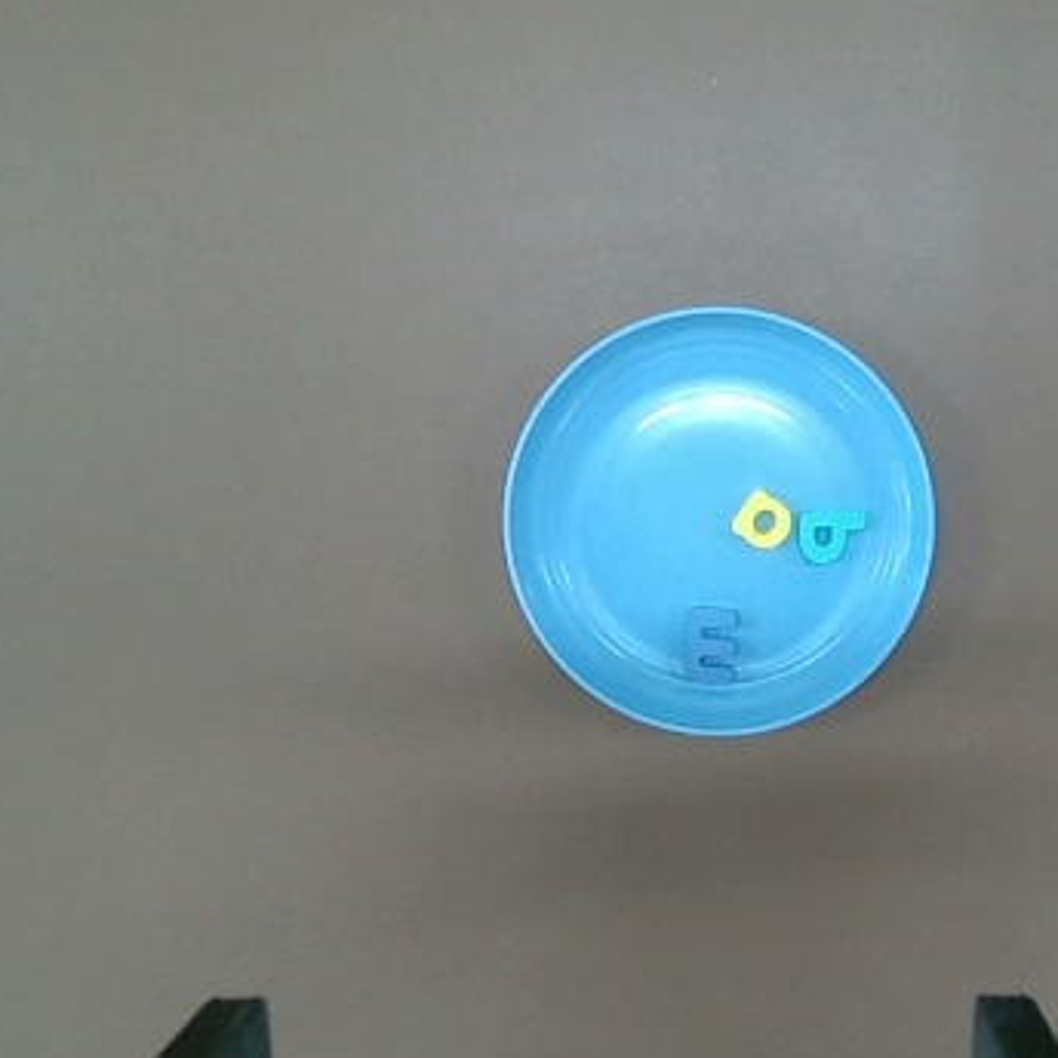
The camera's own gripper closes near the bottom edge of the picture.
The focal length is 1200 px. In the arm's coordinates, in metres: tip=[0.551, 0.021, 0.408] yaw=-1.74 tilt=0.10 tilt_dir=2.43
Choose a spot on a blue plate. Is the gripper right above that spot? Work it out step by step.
Blue plate: pixel (724, 515)
Going straight down, the gripper lands at: (725, 552)
Offset right in the picture: about 0.000 m
Offset up in the picture: about 0.018 m
Picture right, in the arm's axes = (cos(yaw), sin(yaw)) = (cos(-1.74), sin(-1.74)) = (-0.168, -0.986)
Picture up, in the arm's axes = (-sin(yaw), cos(yaw)) = (0.986, -0.168)
Move = offset right * picture right + offset up * picture up = 0.000 * (-0.168, -0.986) + 0.018 * (0.986, -0.168) = (0.018, -0.003) m
Goal = tip + move = (0.551, 0.021) + (0.018, -0.003) = (0.569, 0.018) m
Distance to move = sqrt(0.018^2 + (-0.003)^2) = 0.018 m
Lined up (within 0.02 m)? 0.018 < 0.02, so yes
